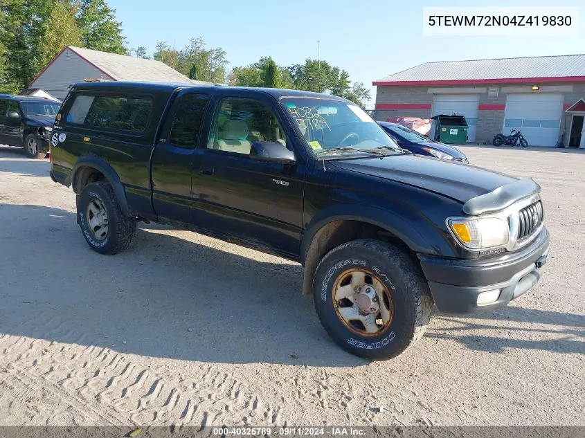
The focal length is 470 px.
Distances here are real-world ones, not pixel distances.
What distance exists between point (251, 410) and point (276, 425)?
205 mm

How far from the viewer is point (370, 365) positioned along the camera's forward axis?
350 centimetres

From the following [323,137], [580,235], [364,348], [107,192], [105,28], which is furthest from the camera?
[105,28]

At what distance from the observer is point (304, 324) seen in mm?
4121

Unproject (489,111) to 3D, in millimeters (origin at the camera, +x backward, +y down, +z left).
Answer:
(-35750, -8128, -14892)

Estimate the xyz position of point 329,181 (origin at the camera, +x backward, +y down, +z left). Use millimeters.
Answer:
(-3680, -291, -286)

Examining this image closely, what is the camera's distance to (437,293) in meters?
3.19

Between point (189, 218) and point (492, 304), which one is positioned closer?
point (492, 304)

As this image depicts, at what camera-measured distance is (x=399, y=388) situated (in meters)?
3.22

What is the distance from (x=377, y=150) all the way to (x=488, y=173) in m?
0.98

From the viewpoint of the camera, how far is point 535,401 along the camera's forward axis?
3.08 metres

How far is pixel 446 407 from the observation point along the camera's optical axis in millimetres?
3008

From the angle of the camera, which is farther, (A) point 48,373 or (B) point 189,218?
(B) point 189,218

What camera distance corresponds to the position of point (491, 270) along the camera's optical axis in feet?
10.3

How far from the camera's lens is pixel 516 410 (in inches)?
117

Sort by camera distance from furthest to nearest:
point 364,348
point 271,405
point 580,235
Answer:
point 580,235
point 364,348
point 271,405

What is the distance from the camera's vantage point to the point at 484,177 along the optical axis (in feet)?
12.4

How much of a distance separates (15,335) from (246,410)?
211 centimetres

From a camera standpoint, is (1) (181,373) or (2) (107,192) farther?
(2) (107,192)

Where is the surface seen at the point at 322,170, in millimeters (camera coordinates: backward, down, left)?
(-3744, -384, -236)

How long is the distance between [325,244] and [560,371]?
1971 millimetres

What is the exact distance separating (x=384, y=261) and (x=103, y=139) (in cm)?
382

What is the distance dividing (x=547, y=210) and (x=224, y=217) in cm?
721
